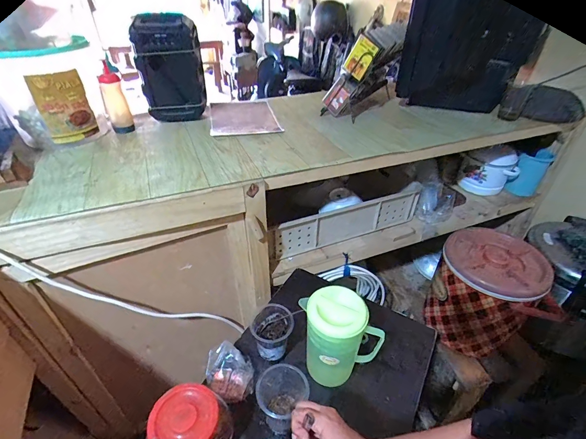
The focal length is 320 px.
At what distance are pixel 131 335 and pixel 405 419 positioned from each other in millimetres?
718

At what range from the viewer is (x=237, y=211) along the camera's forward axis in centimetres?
76.4

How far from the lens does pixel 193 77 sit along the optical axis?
956mm

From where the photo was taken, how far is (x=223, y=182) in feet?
2.42

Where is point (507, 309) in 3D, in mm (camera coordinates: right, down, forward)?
(568, 239, 840)

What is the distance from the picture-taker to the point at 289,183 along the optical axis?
0.78 meters

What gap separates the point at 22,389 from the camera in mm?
691

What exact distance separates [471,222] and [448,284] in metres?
0.41

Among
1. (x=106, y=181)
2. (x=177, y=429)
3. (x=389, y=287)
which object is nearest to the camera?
(x=177, y=429)

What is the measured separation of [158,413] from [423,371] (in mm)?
539

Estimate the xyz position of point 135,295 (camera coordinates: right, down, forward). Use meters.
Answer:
(-0.403, 0.194, 0.812)

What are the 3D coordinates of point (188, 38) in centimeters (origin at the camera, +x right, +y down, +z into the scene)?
(-29.1, -50.6, 88.7)

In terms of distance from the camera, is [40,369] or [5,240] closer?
[5,240]

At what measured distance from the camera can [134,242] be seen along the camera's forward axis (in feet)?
2.40

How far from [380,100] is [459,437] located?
1.05 m

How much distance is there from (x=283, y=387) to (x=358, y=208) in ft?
1.90

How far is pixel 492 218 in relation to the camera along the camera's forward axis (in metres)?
1.26

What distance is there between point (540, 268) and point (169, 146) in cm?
107.5

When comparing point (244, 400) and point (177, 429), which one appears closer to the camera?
point (177, 429)

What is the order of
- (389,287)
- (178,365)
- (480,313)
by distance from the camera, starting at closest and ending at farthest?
(480,313) → (178,365) → (389,287)

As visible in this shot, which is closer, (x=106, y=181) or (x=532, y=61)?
(x=106, y=181)

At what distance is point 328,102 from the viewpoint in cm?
106.7

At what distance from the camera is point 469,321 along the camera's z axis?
0.91m
